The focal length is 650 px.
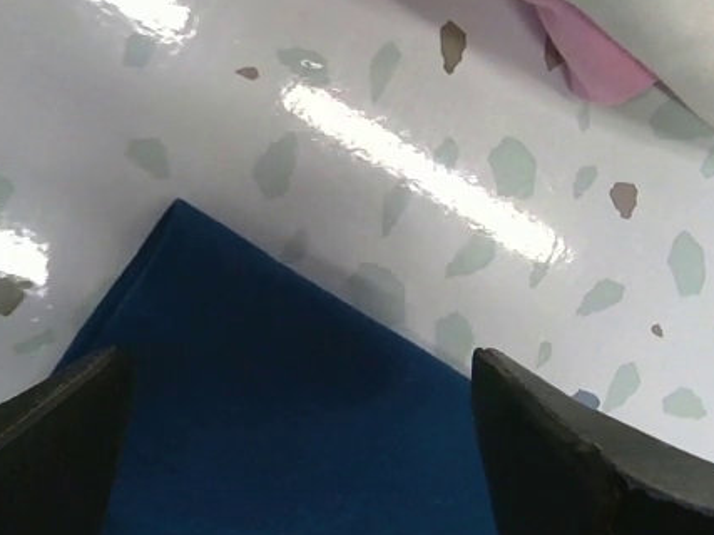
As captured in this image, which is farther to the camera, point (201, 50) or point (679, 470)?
point (201, 50)

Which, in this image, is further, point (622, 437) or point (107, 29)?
point (107, 29)

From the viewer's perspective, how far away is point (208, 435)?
0.173 metres

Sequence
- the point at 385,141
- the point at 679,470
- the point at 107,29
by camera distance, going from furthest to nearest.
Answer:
the point at 385,141
the point at 107,29
the point at 679,470

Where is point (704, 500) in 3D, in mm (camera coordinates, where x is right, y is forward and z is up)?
(35, 67, -24)

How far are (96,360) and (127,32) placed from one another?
75 millimetres

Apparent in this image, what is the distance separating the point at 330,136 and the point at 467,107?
37mm

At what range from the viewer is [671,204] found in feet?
0.631

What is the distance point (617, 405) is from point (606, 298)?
0.036 meters

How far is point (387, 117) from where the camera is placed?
166mm

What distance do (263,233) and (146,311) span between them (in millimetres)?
36

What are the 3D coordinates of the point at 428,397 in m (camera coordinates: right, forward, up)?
(0.020, 0.186, -0.036)

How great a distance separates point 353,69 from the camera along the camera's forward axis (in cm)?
16.1

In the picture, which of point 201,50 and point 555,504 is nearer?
point 555,504

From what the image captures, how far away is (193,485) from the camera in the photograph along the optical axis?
17.5 cm

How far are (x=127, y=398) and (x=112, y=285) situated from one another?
0.031 meters

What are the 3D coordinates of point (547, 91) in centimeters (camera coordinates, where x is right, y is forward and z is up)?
(5.1, 17.5, 4.7)

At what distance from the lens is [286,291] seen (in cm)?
17.0

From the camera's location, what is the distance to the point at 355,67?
16.1 cm

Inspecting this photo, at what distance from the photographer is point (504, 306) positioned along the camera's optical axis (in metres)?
0.187

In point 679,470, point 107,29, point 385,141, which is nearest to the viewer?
point 679,470

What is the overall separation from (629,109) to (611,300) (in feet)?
0.181

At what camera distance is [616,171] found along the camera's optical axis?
0.609 ft
